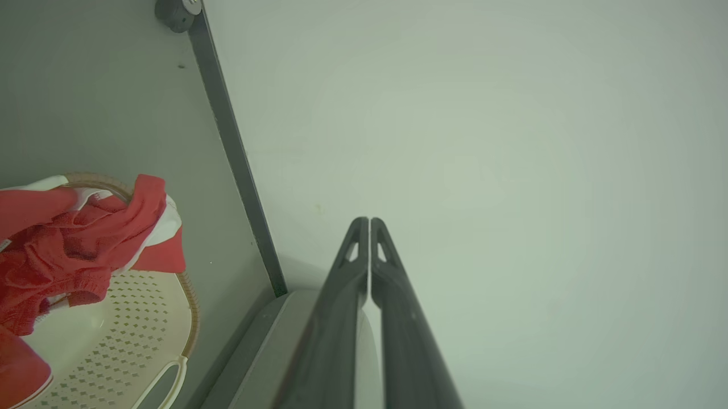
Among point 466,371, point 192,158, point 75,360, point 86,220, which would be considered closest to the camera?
point 86,220

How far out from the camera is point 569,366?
0.833 metres

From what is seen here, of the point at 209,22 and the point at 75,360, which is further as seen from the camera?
the point at 209,22

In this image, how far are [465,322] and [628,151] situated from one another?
1.906 feet

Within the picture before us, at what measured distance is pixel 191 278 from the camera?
0.578 m

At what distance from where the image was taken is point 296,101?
1.909 feet

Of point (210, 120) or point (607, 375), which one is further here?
point (607, 375)

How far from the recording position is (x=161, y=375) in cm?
36.7

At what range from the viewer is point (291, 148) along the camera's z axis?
2.093ft

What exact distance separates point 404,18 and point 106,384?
732mm

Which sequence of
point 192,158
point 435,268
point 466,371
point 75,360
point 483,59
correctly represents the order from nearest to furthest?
point 75,360, point 483,59, point 192,158, point 435,268, point 466,371

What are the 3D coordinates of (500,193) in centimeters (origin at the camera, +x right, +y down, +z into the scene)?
(30.2, -5.2, 61.1)

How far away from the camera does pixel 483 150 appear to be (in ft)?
1.877

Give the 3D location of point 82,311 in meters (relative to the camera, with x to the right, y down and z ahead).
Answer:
(-0.404, 0.136, 0.366)

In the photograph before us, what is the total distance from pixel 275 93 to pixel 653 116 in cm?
73.5

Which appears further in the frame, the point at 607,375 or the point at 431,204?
the point at 607,375

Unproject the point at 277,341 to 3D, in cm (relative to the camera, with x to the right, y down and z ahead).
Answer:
(-21.6, 30.6, 66.1)

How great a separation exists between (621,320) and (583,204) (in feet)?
1.291

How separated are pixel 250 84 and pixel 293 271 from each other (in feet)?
1.714

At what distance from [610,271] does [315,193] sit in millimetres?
747

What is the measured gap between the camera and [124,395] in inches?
13.29

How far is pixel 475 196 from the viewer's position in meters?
0.624

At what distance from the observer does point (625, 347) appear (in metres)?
0.746
